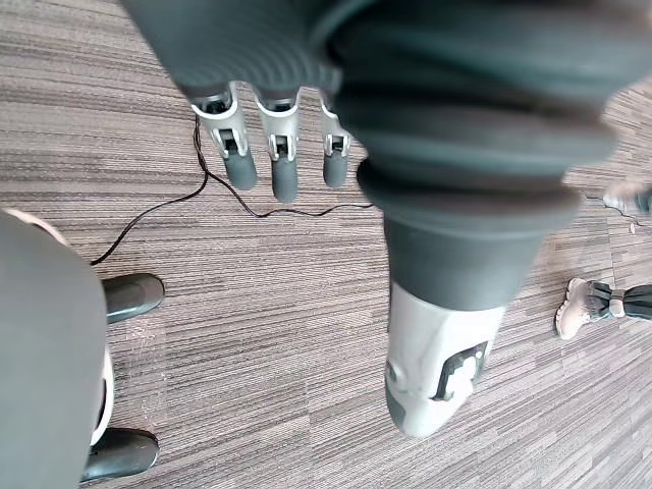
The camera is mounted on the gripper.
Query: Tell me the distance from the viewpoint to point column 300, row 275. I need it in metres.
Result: 0.707 metres
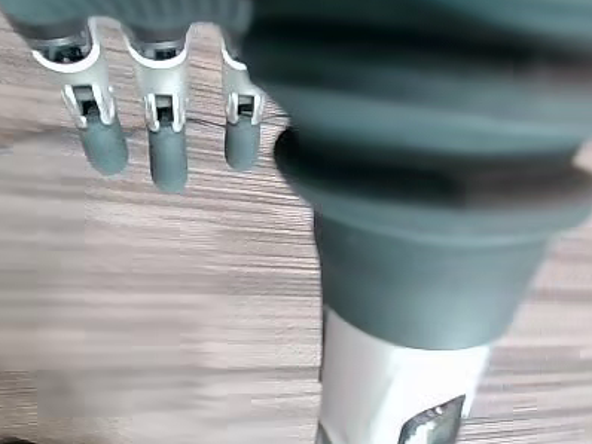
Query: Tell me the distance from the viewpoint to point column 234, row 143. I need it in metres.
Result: 0.163 metres
